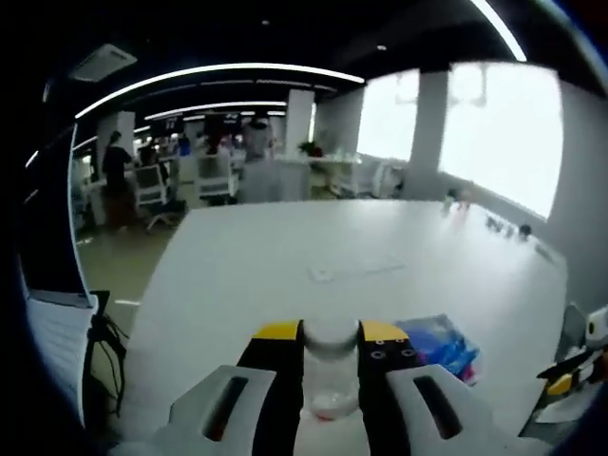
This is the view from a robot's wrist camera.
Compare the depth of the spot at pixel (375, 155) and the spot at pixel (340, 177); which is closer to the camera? the spot at pixel (340, 177)
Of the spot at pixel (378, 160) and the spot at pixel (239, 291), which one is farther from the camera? the spot at pixel (378, 160)
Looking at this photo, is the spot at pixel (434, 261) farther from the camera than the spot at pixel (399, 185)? no
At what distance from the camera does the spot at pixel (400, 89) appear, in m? about 2.82 metres
